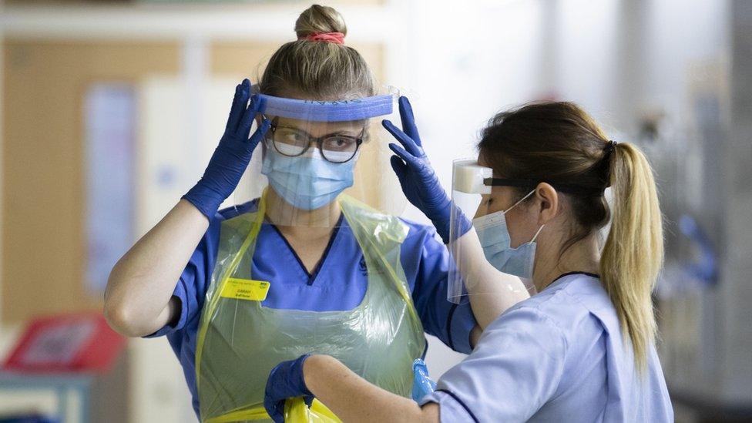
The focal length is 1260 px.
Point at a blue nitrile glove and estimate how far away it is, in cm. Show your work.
Location: (420, 175)
Edge pixels: (400, 98), (448, 243)
Apparent span = sqrt((448 - 400)^2 + (243 - 98)^2) = 153 px
Actual span ≈ 22.5 cm
Depth = focal length * actual span / apparent span = 1260 * 22.5 / 153 = 185.3 cm
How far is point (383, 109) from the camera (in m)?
1.831
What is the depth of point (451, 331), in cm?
190.1
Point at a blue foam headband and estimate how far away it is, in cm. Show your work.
Location: (327, 108)
Edge pixels: (264, 108), (391, 108)
Apparent span = 391 - 264 = 127 px
Actual span ≈ 17.8 cm
Depth = focal length * actual span / apparent span = 1260 * 17.8 / 127 = 176.6 cm
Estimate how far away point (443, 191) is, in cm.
187.7
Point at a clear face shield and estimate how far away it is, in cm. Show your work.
Location: (321, 160)
Edge pixels: (233, 194), (387, 135)
Apparent span = sqrt((387 - 233)^2 + (194 - 135)^2) = 165 px
Actual span ≈ 23.9 cm
Depth = focal length * actual span / apparent span = 1260 * 23.9 / 165 = 182.5 cm
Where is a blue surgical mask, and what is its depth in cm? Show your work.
Location: (307, 178)
Edge pixels: (261, 172), (351, 184)
Apparent span = sqrt((351 - 261)^2 + (184 - 172)^2) = 91 px
Actual span ≈ 13.1 cm
Depth = focal length * actual span / apparent span = 1260 * 13.1 / 91 = 181.4 cm
